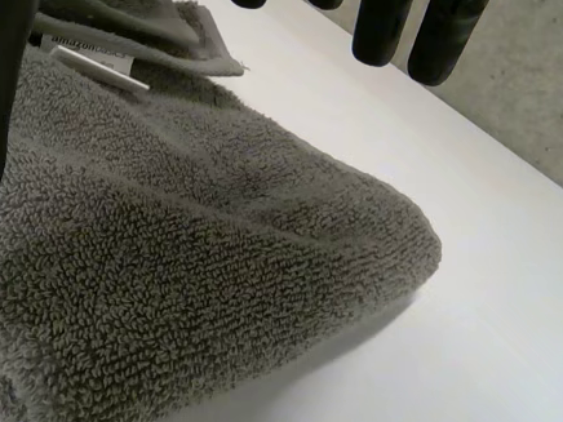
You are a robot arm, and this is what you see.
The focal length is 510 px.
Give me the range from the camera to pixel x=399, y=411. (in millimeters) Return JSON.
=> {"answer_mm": 336}
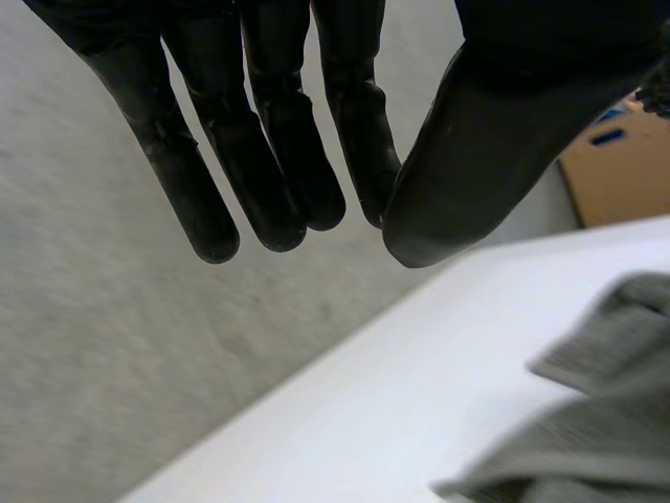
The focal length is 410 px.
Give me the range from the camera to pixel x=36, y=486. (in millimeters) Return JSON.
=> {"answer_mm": 512}
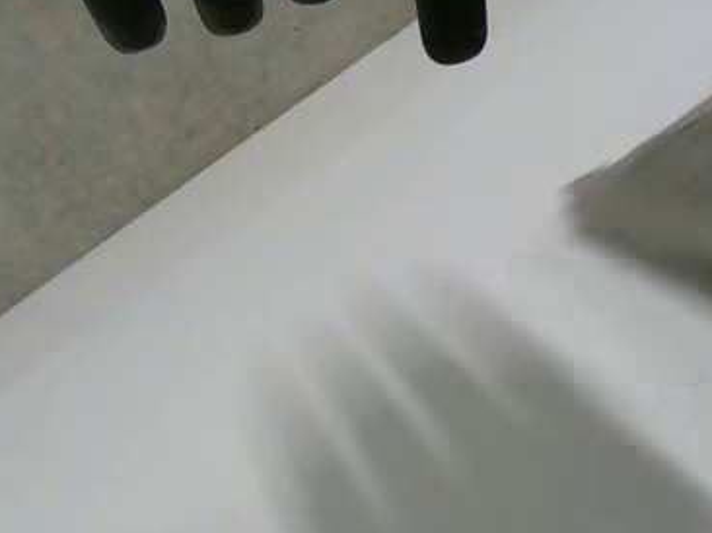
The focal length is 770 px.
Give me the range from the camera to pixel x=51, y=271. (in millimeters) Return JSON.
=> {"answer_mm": 628}
